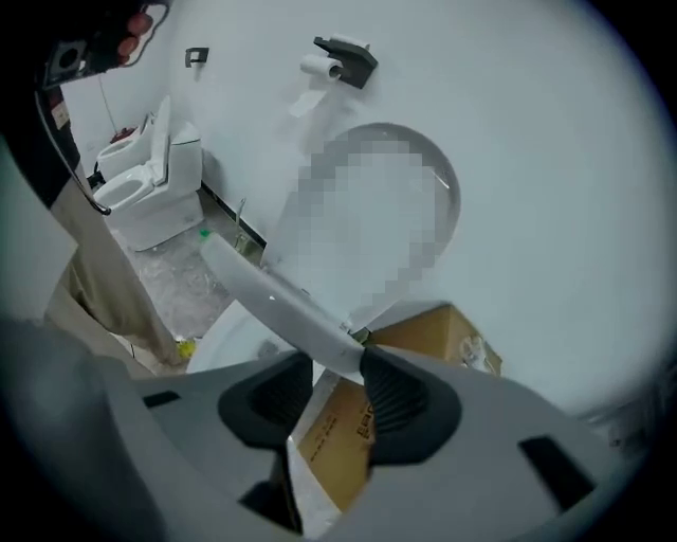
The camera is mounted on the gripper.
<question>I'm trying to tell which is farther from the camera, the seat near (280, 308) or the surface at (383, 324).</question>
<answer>the surface at (383, 324)</answer>
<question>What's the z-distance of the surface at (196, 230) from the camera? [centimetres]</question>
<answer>around 87.3 centimetres</answer>
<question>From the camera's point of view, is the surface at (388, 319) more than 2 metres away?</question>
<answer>no</answer>
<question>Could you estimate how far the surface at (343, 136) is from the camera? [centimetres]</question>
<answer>around 24.9 centimetres</answer>
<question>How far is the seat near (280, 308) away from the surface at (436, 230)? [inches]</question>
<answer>around 13.1 inches</answer>
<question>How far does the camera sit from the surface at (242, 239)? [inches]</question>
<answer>around 35.5 inches</answer>
